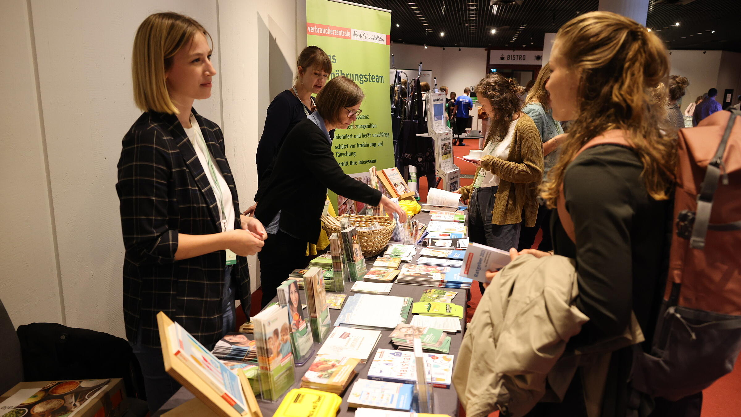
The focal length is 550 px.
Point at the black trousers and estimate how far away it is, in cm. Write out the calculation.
Location: (279, 262)
Opposite edges: (260, 307), (291, 236)
Size in the image = √((291 − 260)² + (307 − 236)²) = 77 px
Real size ≈ 31.7 cm
Depth = focal length × real size / size in the image = 550 × 31.7 / 77 = 226.4 cm
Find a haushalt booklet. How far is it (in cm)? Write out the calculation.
Location: (274, 350)
Opposite edges: (273, 304), (276, 399)
Size in the image = √((276 − 273)² + (399 − 304)²) = 95 px
Real size ≈ 22.4 cm
Depth = focal length × real size / size in the image = 550 × 22.4 / 95 = 129.7 cm
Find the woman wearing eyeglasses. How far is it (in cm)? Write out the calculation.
Location: (308, 183)
Opposite edges: (264, 303), (348, 78)
Size in the image = √((348 − 264)² + (303 − 78)²) = 240 px
Real size ≈ 94.3 cm
Depth = focal length × real size / size in the image = 550 × 94.3 / 240 = 216.1 cm
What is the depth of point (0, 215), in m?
1.686
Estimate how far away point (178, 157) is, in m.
1.383
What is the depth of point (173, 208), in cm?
138.6
